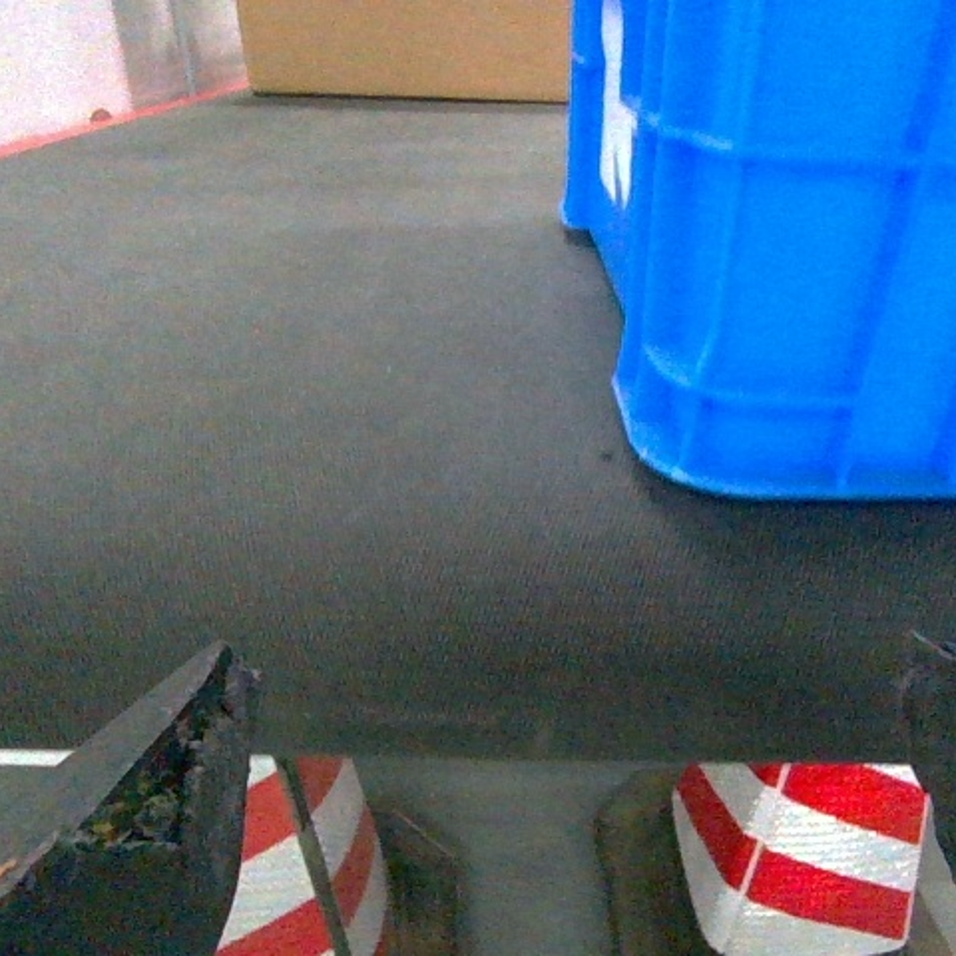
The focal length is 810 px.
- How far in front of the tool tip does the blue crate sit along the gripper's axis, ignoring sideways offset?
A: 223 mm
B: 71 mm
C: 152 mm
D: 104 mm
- D
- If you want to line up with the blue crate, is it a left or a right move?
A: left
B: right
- B
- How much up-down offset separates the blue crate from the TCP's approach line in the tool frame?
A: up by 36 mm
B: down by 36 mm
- A
